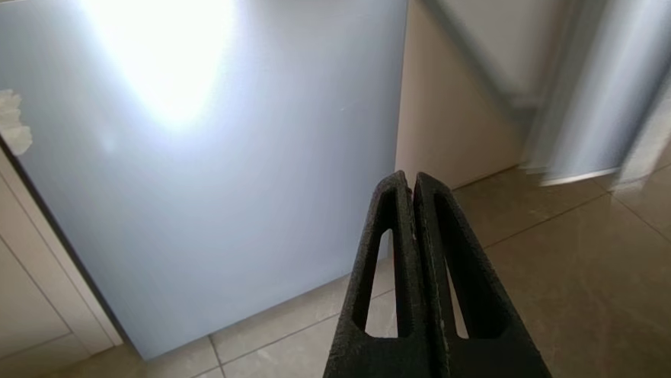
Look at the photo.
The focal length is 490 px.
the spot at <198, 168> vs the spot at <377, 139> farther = The spot at <377, 139>.
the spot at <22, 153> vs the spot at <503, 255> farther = The spot at <503, 255>.
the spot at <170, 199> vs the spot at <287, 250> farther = The spot at <287, 250>.
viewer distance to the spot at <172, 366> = 108.0 cm.
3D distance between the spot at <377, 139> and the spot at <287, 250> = 30.0 cm.
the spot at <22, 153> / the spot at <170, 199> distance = 21.8 cm.
